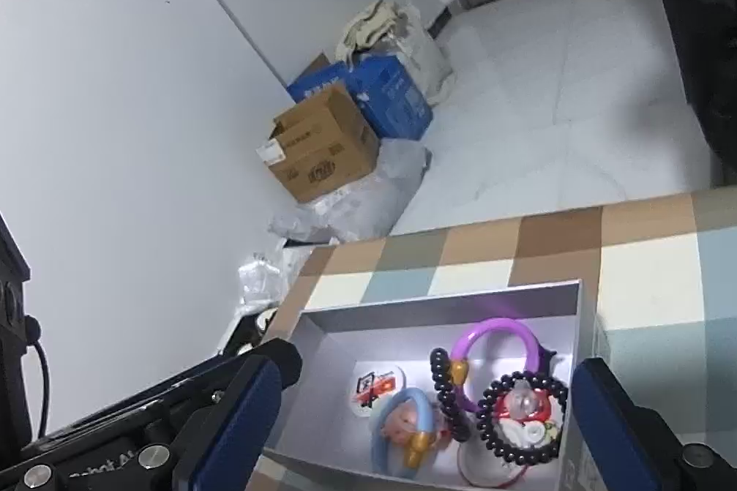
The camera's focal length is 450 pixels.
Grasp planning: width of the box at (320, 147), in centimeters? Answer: 28.9 cm
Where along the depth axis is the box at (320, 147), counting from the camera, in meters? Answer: 1.138 m
